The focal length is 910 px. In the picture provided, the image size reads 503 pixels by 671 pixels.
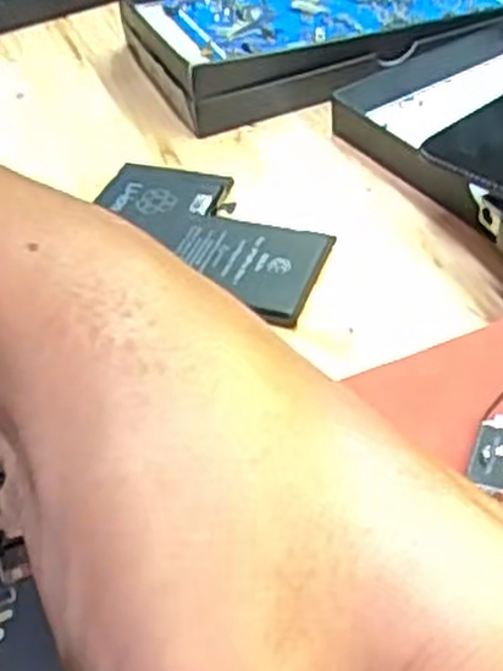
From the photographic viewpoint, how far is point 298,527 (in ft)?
0.39

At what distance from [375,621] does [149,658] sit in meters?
0.03

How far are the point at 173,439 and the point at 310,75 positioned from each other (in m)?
0.26

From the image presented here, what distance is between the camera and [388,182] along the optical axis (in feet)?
1.06

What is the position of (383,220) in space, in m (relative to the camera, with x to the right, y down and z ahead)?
(0.046, -0.039, 0.310)

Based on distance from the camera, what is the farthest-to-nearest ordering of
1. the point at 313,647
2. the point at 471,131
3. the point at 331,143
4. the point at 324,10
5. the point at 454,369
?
the point at 324,10 → the point at 331,143 → the point at 471,131 → the point at 454,369 → the point at 313,647

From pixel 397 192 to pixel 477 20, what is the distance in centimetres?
9.7

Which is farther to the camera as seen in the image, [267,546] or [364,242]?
[364,242]

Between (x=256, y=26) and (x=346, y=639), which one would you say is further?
(x=256, y=26)

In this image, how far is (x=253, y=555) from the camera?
0.12 meters

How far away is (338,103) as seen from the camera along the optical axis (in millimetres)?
340

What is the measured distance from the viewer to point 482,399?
0.24 metres

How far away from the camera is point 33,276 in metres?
0.13

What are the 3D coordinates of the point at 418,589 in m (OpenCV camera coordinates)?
(0.022, 0.033, 0.120)

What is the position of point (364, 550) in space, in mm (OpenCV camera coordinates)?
(15, 28, 120)

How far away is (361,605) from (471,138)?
0.674 feet

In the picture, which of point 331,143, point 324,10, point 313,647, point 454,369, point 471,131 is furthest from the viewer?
point 324,10

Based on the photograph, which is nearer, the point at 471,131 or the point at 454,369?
the point at 454,369

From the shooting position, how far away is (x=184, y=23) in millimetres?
393

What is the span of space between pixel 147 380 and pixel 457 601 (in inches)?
1.99

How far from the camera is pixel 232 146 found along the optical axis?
357 mm

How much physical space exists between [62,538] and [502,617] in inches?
2.34

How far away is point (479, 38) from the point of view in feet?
1.18
